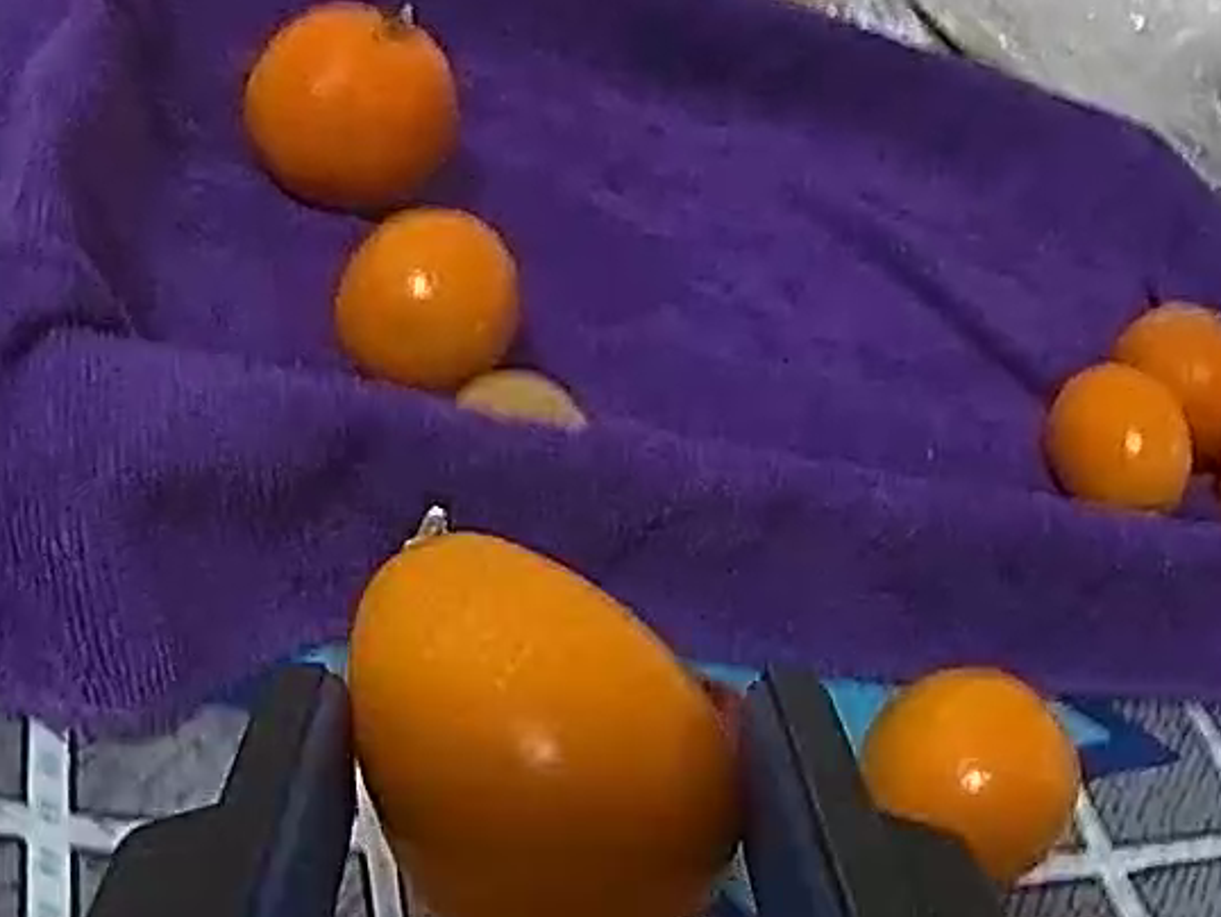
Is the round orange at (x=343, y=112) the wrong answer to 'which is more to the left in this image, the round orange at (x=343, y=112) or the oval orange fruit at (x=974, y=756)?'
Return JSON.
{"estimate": "no"}
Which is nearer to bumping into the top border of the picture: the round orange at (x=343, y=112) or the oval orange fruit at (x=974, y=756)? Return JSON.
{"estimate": "the round orange"}
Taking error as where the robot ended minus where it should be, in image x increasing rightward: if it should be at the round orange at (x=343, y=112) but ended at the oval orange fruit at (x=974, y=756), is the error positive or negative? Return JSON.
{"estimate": "positive"}
